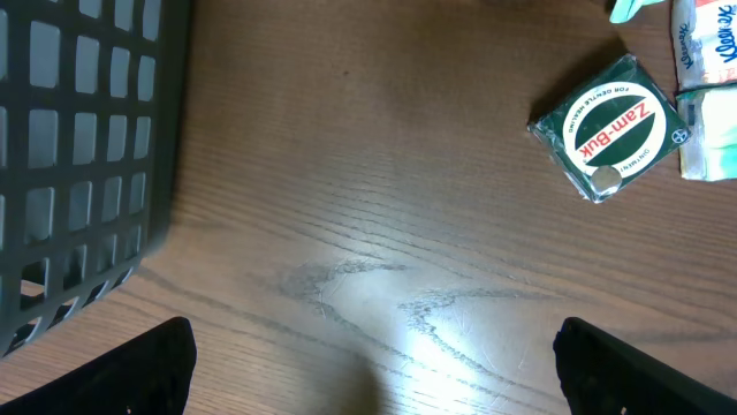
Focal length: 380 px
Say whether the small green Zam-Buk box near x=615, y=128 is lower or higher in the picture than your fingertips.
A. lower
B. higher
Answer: B. higher
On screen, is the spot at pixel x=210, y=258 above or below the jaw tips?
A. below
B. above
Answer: B. above
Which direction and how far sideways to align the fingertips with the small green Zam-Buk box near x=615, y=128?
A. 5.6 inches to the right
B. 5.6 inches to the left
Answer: A. 5.6 inches to the right
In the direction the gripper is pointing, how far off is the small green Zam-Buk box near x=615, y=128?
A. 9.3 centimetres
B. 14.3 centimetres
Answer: B. 14.3 centimetres
